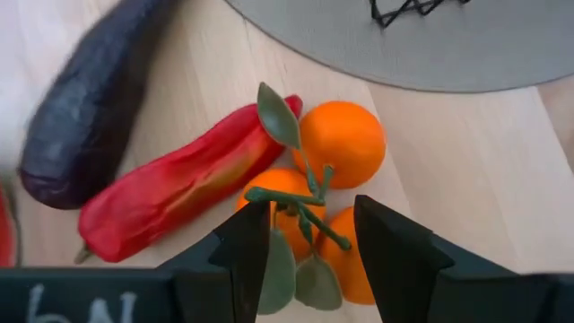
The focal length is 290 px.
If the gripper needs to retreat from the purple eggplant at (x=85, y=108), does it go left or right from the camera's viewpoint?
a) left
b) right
b) right
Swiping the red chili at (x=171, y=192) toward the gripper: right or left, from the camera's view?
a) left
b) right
b) right
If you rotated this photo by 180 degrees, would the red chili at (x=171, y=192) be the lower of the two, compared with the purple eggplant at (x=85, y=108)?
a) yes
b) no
b) no
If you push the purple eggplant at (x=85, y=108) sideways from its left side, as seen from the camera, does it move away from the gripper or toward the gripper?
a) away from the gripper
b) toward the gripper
b) toward the gripper
